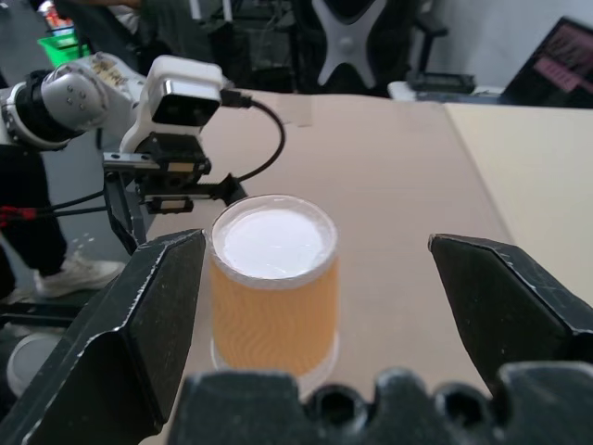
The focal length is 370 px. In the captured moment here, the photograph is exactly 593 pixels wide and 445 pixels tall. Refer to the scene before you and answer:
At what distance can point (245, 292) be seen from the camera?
184 mm

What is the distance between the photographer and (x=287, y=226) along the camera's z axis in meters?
0.21

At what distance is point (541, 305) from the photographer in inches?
2.44

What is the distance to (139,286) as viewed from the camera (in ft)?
0.21

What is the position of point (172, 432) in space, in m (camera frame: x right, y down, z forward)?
(-0.015, 0.026, 0.045)

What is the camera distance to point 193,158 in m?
0.25

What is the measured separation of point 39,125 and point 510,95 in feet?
3.51

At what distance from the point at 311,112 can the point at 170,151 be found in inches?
15.28

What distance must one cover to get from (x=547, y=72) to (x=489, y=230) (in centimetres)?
71.6

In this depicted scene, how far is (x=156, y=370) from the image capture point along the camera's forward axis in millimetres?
66

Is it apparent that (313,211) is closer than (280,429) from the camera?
No

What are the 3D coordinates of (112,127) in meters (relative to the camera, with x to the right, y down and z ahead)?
(-0.168, -0.087, 0.335)

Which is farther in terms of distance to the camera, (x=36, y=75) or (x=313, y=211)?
(x=36, y=75)

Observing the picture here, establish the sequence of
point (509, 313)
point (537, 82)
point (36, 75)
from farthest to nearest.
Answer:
1. point (537, 82)
2. point (36, 75)
3. point (509, 313)

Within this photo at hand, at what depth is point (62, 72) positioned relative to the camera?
314 millimetres

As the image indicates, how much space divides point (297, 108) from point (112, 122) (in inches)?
13.03

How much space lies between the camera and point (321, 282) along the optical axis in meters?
0.19

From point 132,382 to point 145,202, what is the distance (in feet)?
0.67

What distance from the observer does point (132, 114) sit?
32.2 centimetres

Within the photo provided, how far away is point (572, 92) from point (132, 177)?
0.94m

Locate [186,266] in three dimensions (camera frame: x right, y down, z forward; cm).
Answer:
(-2.5, 1.0, 8.5)

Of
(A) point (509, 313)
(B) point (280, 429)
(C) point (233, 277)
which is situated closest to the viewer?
(B) point (280, 429)

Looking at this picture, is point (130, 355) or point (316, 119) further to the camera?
point (316, 119)
